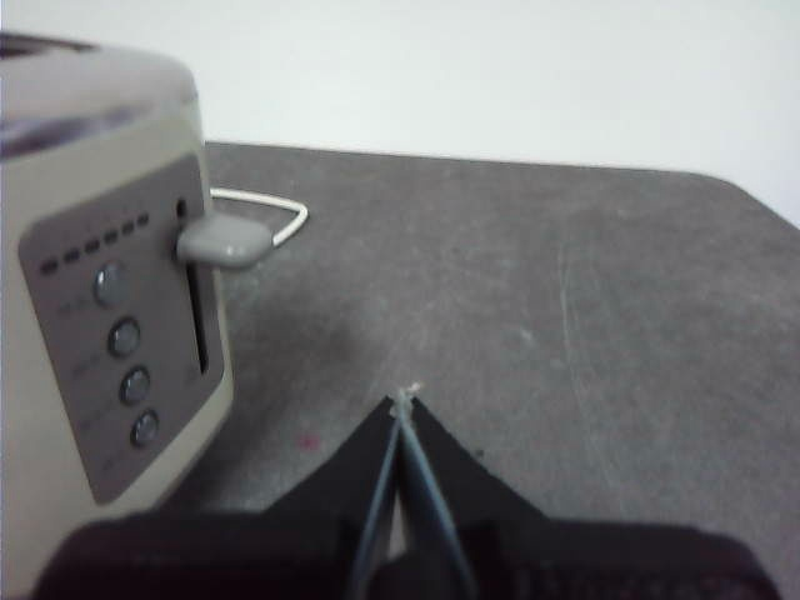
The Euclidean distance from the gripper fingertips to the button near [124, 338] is 110 mm.
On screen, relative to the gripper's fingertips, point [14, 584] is lower.
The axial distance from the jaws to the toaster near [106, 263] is 51 mm.
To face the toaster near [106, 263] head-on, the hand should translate 93 mm to the left and 20 mm up.
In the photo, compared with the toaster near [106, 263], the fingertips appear lower.
